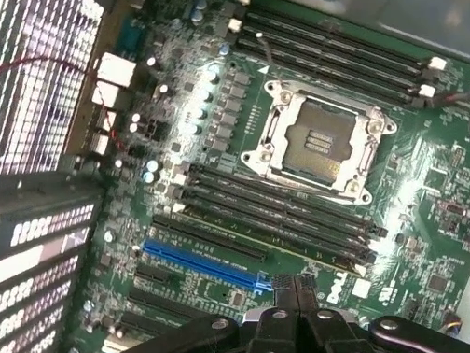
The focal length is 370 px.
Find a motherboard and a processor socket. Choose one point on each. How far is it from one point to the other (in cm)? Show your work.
Motherboard: at (281, 148), depth ≈ 27.3 cm
Processor socket: at (320, 138), depth ≈ 27.5 cm
Difference across the image ≈ 3.0 cm
Depth difference = 27.5 − 27.3 = 0.2 cm
Straight-line distance = √(difference across the image² + depth difference²) = √(3.0² + 0.2²) = 3.0 cm
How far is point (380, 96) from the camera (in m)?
0.271
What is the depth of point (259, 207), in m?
0.280
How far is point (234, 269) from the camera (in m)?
0.282
